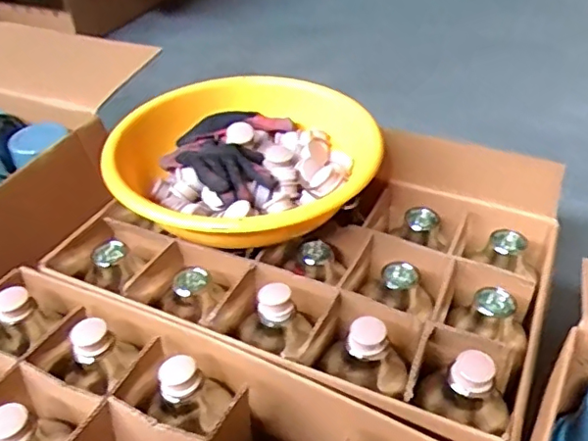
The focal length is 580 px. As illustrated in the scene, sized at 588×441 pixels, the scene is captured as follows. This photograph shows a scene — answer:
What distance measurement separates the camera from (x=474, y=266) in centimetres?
74.2

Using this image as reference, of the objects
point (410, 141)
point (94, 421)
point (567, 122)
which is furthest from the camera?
point (567, 122)

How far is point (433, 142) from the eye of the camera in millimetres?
1040

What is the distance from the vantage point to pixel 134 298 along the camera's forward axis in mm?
729

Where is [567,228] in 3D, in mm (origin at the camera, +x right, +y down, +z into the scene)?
(680, 21, 1436)

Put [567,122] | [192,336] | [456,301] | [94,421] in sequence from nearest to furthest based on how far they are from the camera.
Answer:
[94,421] → [192,336] → [456,301] → [567,122]

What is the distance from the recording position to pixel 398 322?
0.696 meters

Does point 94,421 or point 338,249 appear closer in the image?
point 94,421

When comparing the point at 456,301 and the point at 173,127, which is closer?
the point at 456,301

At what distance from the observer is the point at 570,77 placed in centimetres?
214.5

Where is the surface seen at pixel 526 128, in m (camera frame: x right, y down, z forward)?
(0.808, -0.318, 2.009)

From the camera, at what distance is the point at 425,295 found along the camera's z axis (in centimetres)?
75.7

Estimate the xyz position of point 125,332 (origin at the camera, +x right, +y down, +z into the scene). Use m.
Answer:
(-0.205, 0.137, 0.706)

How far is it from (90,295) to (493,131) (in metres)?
1.580

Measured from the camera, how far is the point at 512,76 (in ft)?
6.974

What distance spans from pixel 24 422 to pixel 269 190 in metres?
0.373

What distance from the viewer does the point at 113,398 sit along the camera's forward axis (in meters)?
0.587

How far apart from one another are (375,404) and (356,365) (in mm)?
51

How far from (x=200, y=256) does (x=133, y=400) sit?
0.668ft

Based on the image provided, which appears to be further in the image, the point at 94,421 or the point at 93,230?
the point at 93,230

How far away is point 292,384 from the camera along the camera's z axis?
64.6cm

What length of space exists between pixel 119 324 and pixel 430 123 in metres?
1.433

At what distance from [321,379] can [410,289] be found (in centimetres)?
17.0
